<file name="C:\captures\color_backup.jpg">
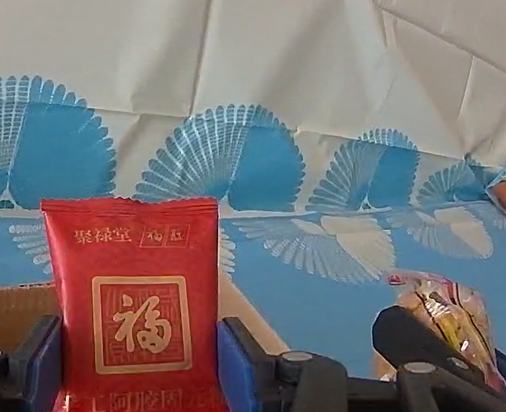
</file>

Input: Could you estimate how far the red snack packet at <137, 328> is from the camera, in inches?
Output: It's 5.7 inches away.
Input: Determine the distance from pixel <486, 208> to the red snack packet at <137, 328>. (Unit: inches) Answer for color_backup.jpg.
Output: Straight line: 45.0 inches.
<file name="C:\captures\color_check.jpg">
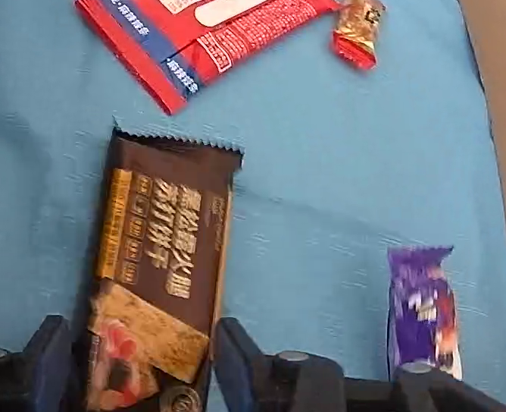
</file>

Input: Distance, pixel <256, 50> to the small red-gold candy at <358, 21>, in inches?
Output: It comes to 2.7 inches.
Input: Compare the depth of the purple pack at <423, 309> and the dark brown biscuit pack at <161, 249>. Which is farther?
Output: I think the purple pack.
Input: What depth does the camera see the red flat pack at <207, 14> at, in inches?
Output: It's about 9.7 inches away.
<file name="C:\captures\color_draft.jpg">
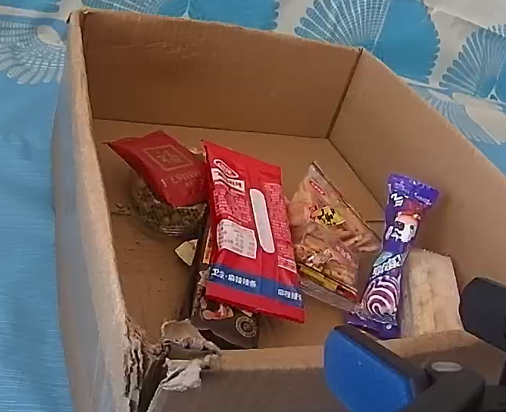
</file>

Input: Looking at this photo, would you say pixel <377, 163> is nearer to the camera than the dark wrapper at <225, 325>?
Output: no
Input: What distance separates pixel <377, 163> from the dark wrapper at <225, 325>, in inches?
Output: Looks like 10.3 inches.
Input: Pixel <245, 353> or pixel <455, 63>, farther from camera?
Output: Pixel <455, 63> is further.
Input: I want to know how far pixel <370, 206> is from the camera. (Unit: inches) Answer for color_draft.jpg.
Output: Pixel <370, 206> sits about 19.6 inches away.
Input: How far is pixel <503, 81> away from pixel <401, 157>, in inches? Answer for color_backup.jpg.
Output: Approximately 15.1 inches.
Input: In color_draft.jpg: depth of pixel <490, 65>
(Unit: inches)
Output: Looks like 37.1 inches.
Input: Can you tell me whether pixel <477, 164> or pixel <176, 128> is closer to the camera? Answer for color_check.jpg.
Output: Should be pixel <176, 128>.
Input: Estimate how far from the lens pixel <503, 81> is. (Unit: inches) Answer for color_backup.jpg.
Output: Depth: 44.7 inches.
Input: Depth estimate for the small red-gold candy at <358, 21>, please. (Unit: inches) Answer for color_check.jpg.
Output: 11.6 inches.
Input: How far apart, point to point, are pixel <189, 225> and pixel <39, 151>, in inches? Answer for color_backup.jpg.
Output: Close to 19.0 inches.
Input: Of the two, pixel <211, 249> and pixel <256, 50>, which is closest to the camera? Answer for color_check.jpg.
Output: Pixel <211, 249> is closer.
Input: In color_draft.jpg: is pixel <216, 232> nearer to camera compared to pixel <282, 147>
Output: yes
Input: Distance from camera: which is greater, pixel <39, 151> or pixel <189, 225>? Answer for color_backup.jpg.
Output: Pixel <39, 151>, I'd say.
